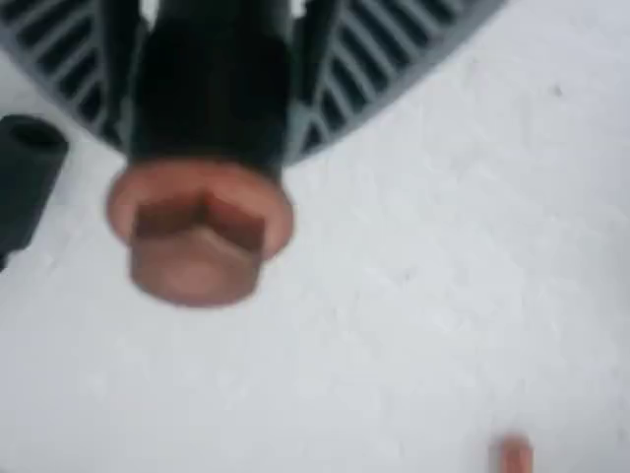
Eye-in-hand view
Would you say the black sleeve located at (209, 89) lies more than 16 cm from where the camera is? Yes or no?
no

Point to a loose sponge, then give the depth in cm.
I can't see the loose sponge here.

